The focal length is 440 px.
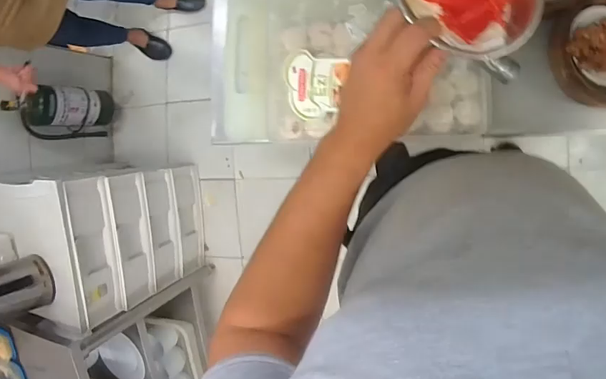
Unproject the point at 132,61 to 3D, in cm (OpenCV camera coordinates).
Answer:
(-77.1, -53.0, 177.6)

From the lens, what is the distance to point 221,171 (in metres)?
1.663

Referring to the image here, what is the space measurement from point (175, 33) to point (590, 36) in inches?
62.24

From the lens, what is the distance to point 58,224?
998 millimetres

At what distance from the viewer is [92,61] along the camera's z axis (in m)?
1.867

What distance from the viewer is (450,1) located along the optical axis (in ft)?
1.363

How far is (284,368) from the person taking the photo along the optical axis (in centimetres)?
34.2

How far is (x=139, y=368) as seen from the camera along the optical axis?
4.178 ft

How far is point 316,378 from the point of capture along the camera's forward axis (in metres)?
0.254

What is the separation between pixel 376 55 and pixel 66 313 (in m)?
1.035

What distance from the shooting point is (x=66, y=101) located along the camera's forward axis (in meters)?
1.368

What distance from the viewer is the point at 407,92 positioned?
1.287 feet

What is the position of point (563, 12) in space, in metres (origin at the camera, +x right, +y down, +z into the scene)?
(0.360, -0.251, 0.504)

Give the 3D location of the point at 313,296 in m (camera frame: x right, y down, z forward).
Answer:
(0.008, 0.108, 0.438)
